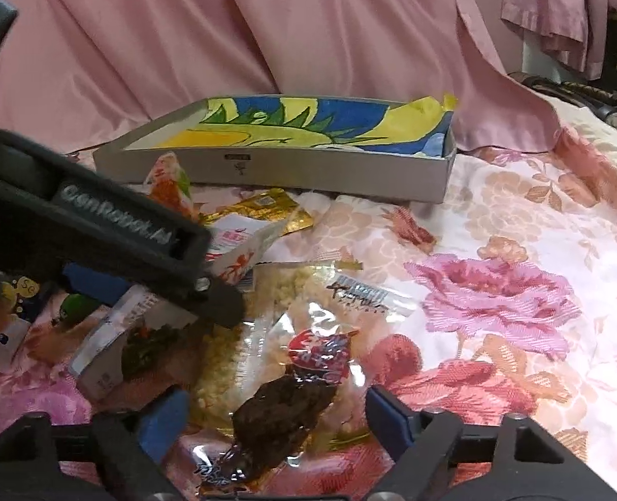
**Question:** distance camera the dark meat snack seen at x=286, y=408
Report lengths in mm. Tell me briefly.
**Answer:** The distance between the lens and the dark meat snack seen at x=286, y=408 is 132mm.

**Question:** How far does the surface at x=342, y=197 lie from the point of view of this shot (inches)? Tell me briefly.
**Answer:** The depth of the surface at x=342, y=197 is 11.7in.

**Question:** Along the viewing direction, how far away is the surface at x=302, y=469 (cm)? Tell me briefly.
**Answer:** The depth of the surface at x=302, y=469 is 13.0cm.

